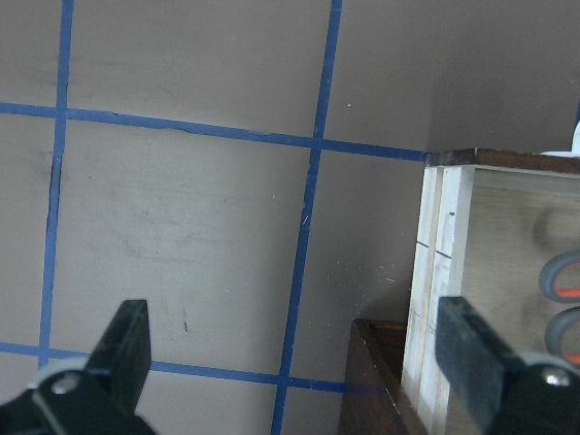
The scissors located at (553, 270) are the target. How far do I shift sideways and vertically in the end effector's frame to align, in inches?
7 to the right, 2 down

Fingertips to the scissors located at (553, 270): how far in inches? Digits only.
10

